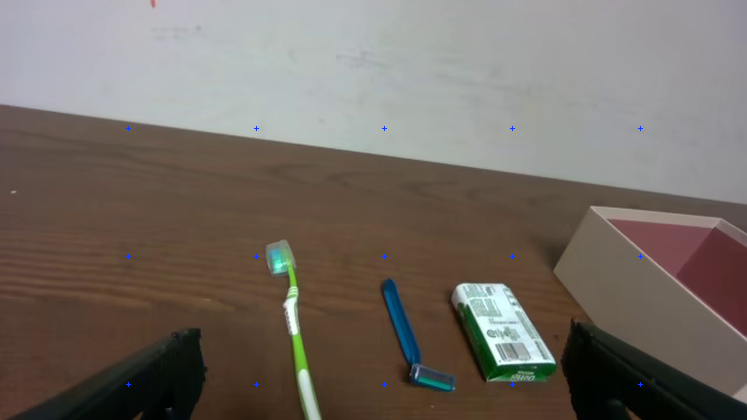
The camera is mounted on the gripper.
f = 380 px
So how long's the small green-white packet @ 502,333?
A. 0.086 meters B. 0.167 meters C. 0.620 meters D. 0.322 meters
A.
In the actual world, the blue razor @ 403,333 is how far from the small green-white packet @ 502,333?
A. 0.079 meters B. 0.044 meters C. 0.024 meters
A.
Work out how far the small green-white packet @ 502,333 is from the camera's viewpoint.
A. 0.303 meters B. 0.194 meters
A.
